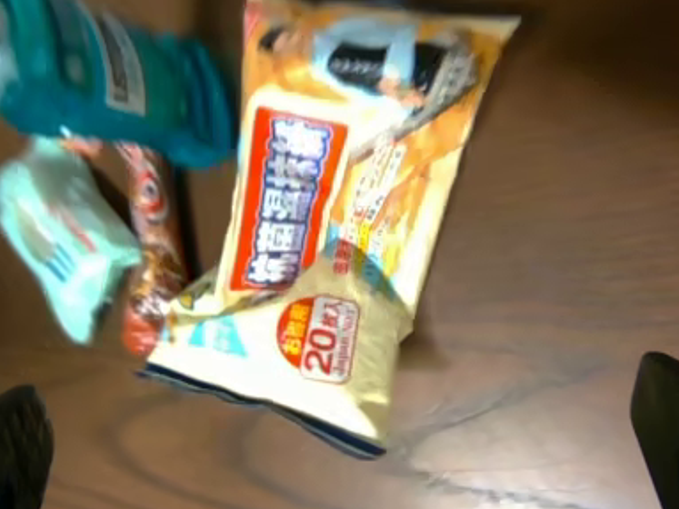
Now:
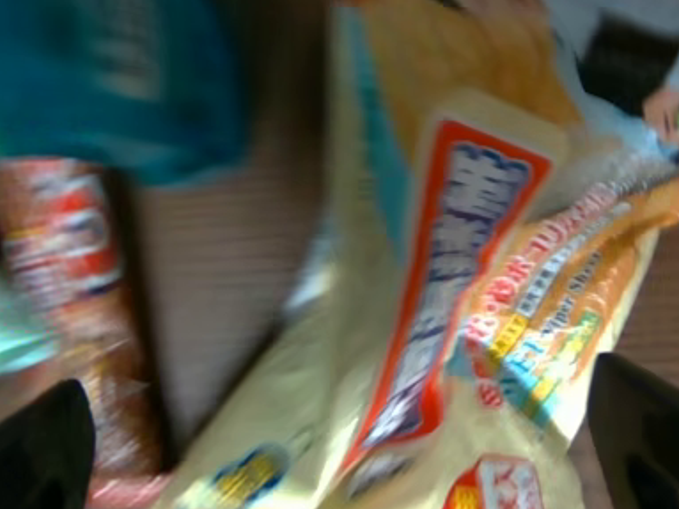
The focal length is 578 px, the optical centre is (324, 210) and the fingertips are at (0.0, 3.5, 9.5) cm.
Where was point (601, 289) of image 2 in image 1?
[407, 202]
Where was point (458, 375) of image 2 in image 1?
[323, 256]
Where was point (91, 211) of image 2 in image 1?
[154, 181]
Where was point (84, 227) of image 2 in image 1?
[147, 188]
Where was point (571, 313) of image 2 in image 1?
[391, 218]
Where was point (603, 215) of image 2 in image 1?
[393, 154]
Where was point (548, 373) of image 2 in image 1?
[388, 258]
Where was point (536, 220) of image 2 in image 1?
[357, 161]
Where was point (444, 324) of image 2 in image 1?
[297, 219]
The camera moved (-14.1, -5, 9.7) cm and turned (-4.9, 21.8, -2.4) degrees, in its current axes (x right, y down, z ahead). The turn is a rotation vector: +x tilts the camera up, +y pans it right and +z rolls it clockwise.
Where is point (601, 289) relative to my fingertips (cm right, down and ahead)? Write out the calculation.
In image 1: (407, 202)
Lens distortion: small
With the camera's turn undone = (407, 202) rotated by (4.9, -21.8, 2.4) degrees = (185, 150)
Parallax in x = 185 - 601 = -416 px
Pixels from centre = 185 - 324 = -139 px
Depth = (focal length * move right - pixels from centre * move ahead) / parallax = (578 * (-14.1) - (-139) * 9.7) / (-416) = (-8149.8 - (-1348.3)) / (-416) = -6801.5 / (-416) = 16.3 cm
Right of the camera = (x - centre x) * depth / focal length = (601 - 324) * 16.3 / 578 = 7.8 cm
Down from the camera = (y - centre y) * depth / focal length = (289 - 210) * 16.3 / 578 = 2.2 cm
Offset = (right, down, depth) - fingertips = (7.8, 2.2, 16.3) - (0.0, 3.5, 9.5) = (7.8, -1.3, 6.8) cm
Is that point where the fingertips would close? no
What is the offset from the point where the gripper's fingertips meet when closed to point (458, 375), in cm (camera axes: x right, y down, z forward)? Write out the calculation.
In image 1: (323, 256)
Lens distortion: small
With the camera's turn undone = (323, 256) rotated by (4.9, -21.8, 2.4) degrees = (91, 203)
Parallax in x = 91 - 458 = -367 px
Pixels from centre = 91 - 324 = -233 px
Depth = (focal length * move right - pixels from centre * move ahead) / parallax = (578 * (-14.1) - (-233) * 9.7) / (-367) = (-8149.8 - (-2260.1)) / (-367) = -5889.7 / (-367) = 16.0 cm
Right of the camera = (x - centre x) * depth / focal length = (458 - 324) * 16.0 / 578 = 3.7 cm
Down from the camera = (y - centre y) * depth / focal length = (375 - 210) * 16.0 / 578 = 4.6 cm
Offset = (right, down, depth) - fingertips = (3.7, 4.6, 16.0) - (0.0, 3.5, 9.5) = (3.7, 1.1, 6.5) cm
Is that point where the fingertips would close? no
